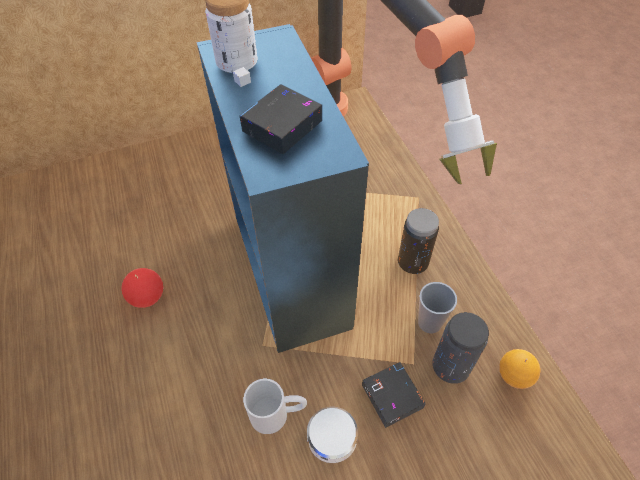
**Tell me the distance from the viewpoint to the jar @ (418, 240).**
Approximately 0.982 metres

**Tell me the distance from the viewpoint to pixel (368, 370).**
Approximately 0.957 metres

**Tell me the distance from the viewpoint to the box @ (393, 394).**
Approximately 0.903 metres

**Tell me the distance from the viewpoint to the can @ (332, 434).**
Approximately 0.856 metres

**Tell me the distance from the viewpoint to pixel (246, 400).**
Approximately 0.852 metres

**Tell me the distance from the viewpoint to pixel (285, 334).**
Approximately 0.929 metres

